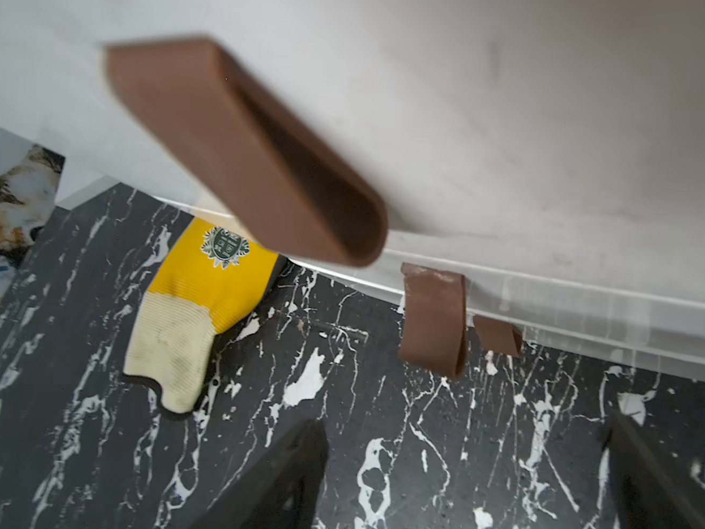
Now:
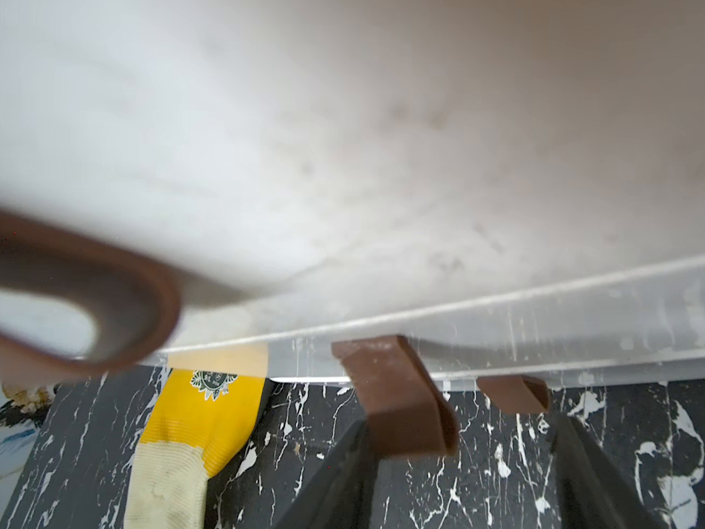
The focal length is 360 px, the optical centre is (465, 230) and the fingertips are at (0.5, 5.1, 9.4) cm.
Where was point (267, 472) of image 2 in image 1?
[269, 340]
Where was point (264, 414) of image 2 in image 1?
[270, 292]
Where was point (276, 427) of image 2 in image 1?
[281, 304]
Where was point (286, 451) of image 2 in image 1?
[289, 325]
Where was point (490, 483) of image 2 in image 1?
[477, 378]
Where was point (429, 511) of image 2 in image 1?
[420, 391]
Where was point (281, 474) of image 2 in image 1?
[283, 343]
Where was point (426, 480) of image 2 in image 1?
[421, 367]
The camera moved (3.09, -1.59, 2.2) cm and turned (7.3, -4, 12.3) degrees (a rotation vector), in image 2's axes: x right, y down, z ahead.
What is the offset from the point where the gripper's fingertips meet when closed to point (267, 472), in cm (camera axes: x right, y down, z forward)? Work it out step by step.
Same point in image 1: (269, 340)
Lens distortion: small
Without the rotation = (269, 340) rotated by (-7.3, 4, -12.3) degrees = (324, 426)
Disparity in x = 324 - 267 = 57 px
Pixels from centre = 324 - 465 = -141 px
Depth = (focal length · move right - pixels from centre · move ahead) / disparity = (360 · 3.09 - (-141) · 2.2) / 57 = (1112.4 - (-310.2)) / 57 = 1422.6 / 57 = 25.0 cm
Right of the camera ≈ -13.9 cm
Down from the camera ≈ 15.7 cm
Offset = (right, down, depth) - fingertips = (-13.9, 15.7, 25.0) - (0.5, 5.1, 9.4) = (-14.4, 10.6, 15.6) cm
Between the fingers? no
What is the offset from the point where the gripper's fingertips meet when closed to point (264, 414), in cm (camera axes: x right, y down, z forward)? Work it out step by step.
Same point in image 1: (270, 292)
Lens distortion: small
Without the rotation = (270, 292) rotated by (-7.3, 4, -12.3) degrees = (317, 376)
Disparity in x = 317 - 264 = 53 px
Pixels from centre = 317 - 465 = -148 px
Depth = (focal length · move right - pixels from centre · move ahead) / disparity = (360 · 3.09 - (-148) · 2.2) / 53 = (1112.4 - (-325.6)) / 53 = 1438 / 53 = 27.1 cm
Right of the camera ≈ -15.2 cm
Down from the camera ≈ 13.0 cm
Offset = (right, down, depth) - fingertips = (-15.2, 13.0, 27.1) - (0.5, 5.1, 9.4) = (-15.7, 7.9, 17.7) cm
Between the fingers? no
